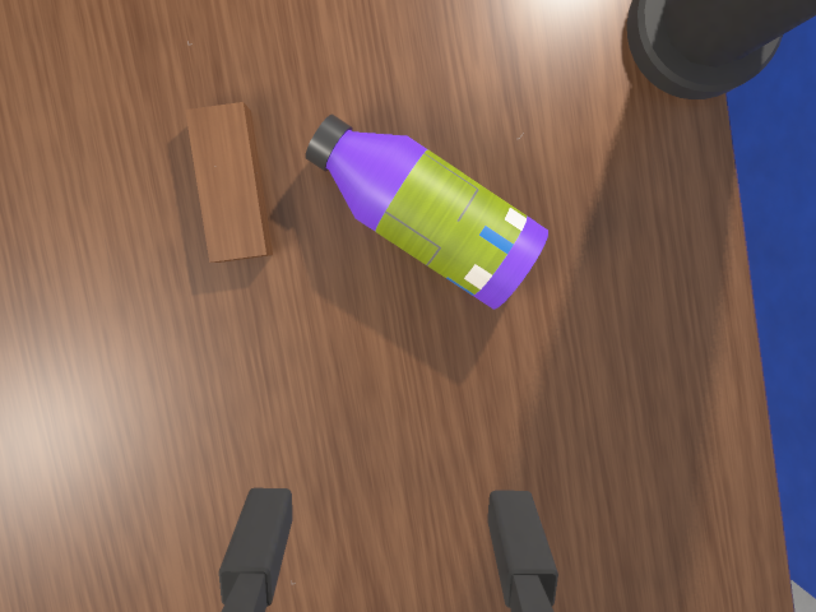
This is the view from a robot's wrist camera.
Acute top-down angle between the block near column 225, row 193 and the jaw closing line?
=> Approx. 81°.
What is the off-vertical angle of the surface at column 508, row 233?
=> Approx. 69°.
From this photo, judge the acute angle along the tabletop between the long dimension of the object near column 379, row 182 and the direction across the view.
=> Approx. 33°.
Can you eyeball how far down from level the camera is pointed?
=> Approx. 86°.
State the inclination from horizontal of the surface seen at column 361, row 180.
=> Approx. 36°.
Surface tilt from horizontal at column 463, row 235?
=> Approx. 9°.
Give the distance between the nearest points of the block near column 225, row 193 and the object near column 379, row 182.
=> Approx. 33 mm.
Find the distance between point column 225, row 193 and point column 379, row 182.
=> Approx. 100 mm.
